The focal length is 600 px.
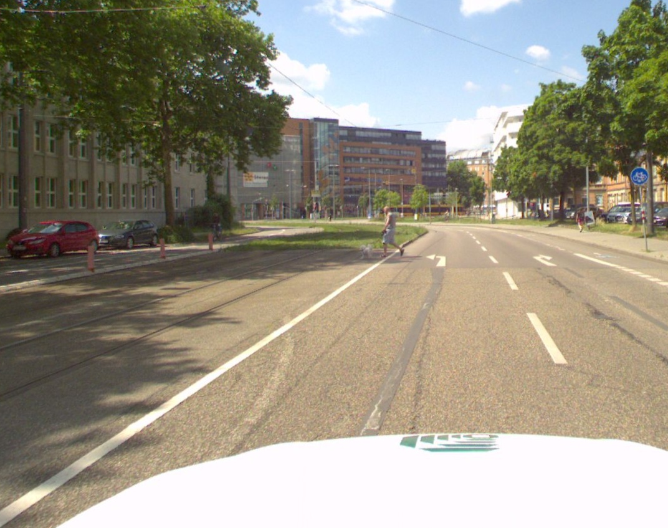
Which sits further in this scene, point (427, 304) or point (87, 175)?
point (87, 175)

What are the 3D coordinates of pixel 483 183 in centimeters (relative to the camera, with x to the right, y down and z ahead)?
(1974, -1025, 7598)

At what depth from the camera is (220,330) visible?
8727 mm

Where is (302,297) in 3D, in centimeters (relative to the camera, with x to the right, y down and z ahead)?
(-48, 58, 1149)

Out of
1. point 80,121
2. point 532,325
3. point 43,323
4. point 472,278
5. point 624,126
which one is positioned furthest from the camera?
point 80,121

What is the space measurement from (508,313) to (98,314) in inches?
253

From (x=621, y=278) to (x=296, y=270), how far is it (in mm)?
8346

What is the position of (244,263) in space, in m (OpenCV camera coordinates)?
(-2.52, -0.07, 19.22)

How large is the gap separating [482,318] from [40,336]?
5887 mm

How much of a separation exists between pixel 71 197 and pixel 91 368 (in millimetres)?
41507

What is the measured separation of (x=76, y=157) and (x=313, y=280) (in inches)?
1428

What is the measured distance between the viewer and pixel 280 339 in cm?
785

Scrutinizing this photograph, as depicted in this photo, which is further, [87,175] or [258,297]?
[87,175]

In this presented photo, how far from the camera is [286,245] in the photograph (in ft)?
90.1

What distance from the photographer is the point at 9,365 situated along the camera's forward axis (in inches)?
286

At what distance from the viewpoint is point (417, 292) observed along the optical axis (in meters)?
11.6

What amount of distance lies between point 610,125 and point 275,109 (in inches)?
768

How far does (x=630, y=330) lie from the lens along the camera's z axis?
7223 millimetres

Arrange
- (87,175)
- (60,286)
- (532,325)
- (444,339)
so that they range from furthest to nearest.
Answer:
(87,175) > (60,286) > (532,325) > (444,339)

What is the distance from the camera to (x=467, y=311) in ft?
30.2

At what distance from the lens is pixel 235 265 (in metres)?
18.5

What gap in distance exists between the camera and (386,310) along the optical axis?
9521 mm

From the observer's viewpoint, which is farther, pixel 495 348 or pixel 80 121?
pixel 80 121
